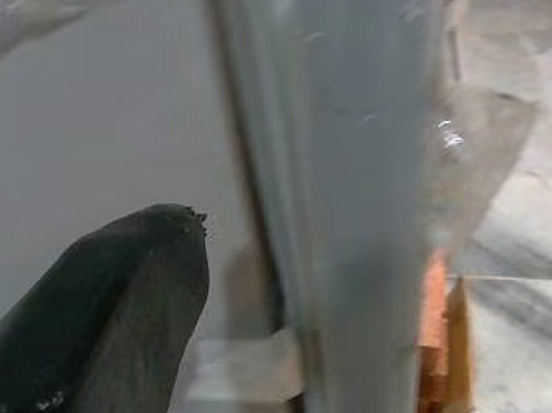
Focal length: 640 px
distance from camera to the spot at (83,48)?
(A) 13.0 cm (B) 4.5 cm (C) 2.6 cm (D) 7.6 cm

(A) 13.0 cm

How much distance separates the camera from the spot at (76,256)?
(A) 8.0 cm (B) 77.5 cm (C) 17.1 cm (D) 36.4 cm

(A) 8.0 cm

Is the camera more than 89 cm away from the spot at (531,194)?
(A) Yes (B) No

(A) Yes

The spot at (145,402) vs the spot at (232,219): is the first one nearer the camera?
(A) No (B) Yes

(B) Yes

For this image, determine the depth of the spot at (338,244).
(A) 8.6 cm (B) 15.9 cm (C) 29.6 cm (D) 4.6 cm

(B) 15.9 cm

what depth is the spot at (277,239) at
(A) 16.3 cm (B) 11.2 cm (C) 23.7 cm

(A) 16.3 cm

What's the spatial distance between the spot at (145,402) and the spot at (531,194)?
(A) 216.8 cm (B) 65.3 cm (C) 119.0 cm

(C) 119.0 cm

